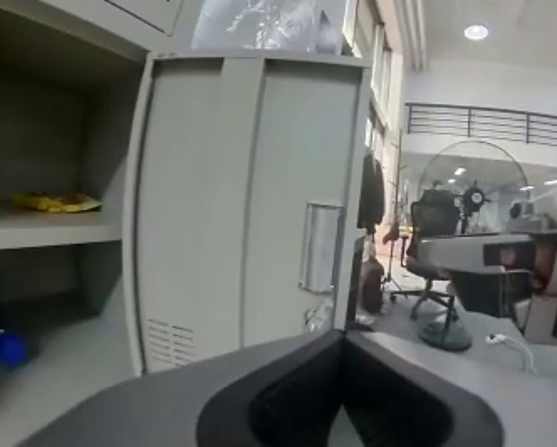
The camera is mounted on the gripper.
(1) Is distance camera to the surface at <453, 310> smaller than 3m? Answer in JSON.
Solution: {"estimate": true}
(2) How much distance separates the camera from the surface at <316, 284> (metres)? Answer in JSON.
Solution: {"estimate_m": 0.250}
(3) Where along the depth axis is the surface at <183, 52>, counting from the camera (metres)? Answer in JSON.
Solution: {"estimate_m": 0.259}
(4) Looking at this photo, what's the depth of the surface at <536, 136> (metres)? Answer in JSON.
Solution: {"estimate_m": 3.421}
